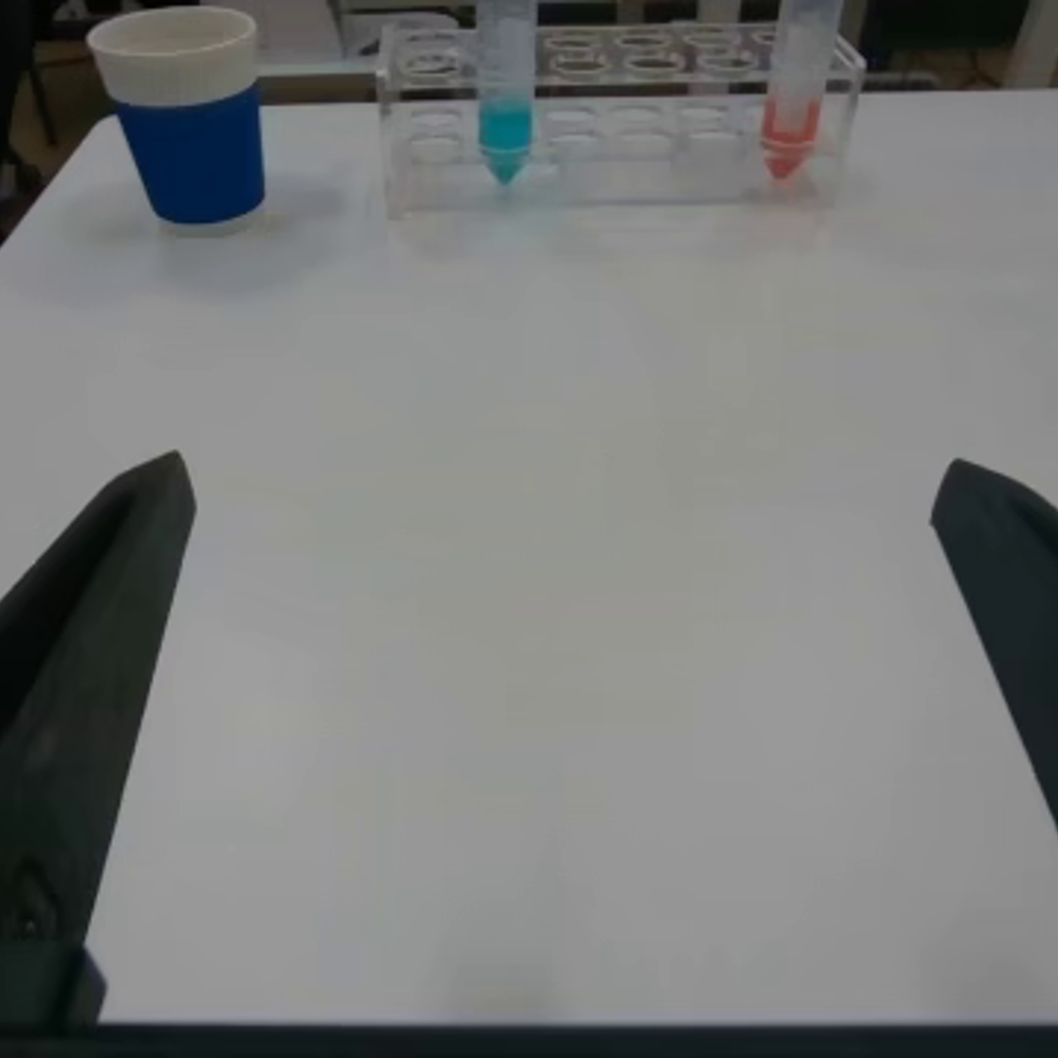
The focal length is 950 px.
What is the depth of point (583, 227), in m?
0.485
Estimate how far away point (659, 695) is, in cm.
27.4
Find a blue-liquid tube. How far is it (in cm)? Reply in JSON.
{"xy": [509, 74], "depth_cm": 45.6}
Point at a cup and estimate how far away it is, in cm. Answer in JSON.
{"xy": [207, 160], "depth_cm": 45.2}
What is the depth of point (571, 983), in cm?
21.7
